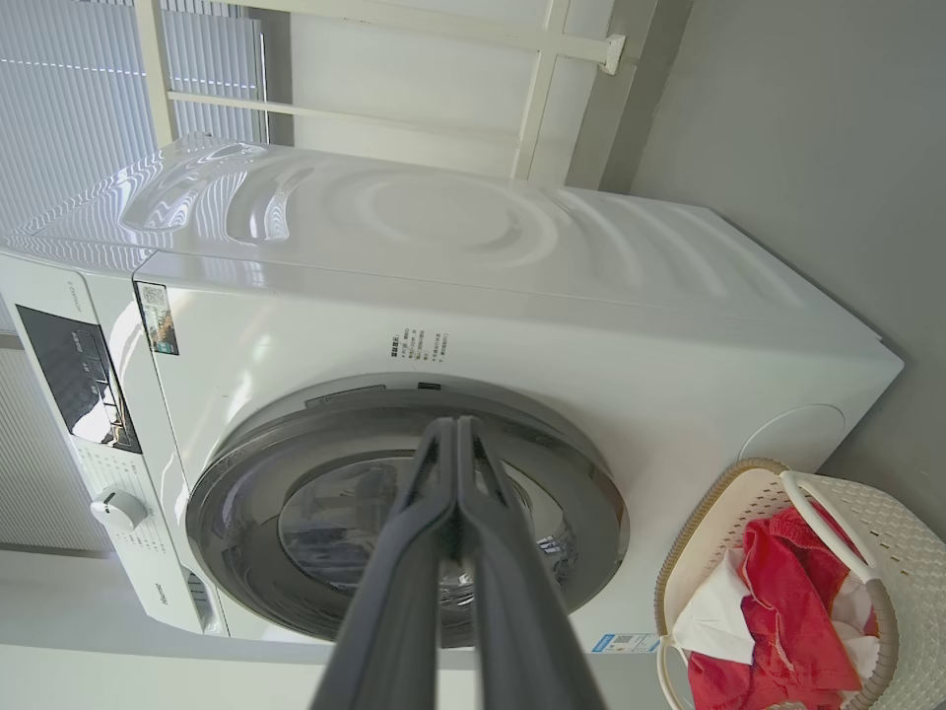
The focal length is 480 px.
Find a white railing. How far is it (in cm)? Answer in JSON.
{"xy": [544, 37], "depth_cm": 102.7}
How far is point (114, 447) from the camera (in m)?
0.49
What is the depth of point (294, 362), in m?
0.41
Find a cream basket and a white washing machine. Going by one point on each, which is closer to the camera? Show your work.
Cream basket: pixel (934, 607), depth: about 33.3 cm
White washing machine: pixel (281, 302), depth: about 38.8 cm
Comparison: 33.3 < 38.8
Closer: cream basket
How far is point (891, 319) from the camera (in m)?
0.47
